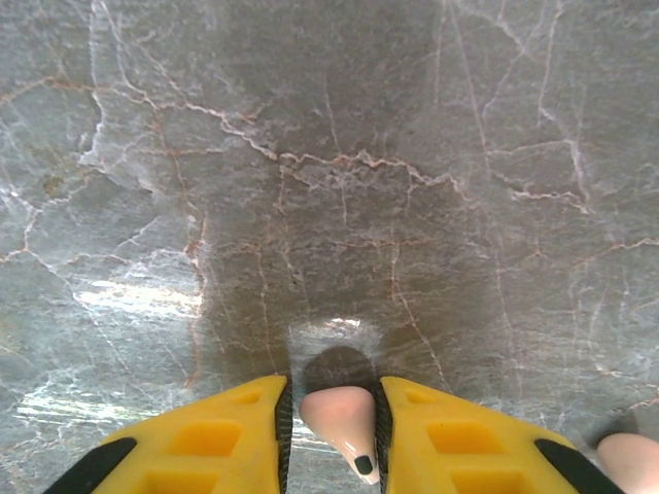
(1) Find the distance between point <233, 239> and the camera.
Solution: 0.076 m
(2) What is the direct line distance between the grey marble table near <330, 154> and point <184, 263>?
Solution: 0.035 m
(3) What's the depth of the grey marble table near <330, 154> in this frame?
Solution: 0.070 m
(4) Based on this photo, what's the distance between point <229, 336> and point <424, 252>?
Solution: 0.044 m
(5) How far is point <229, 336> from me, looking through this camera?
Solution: 0.086 m
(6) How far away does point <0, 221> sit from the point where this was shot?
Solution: 0.074 m
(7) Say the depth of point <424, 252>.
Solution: 0.078 m
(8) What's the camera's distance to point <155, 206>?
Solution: 0.073 m
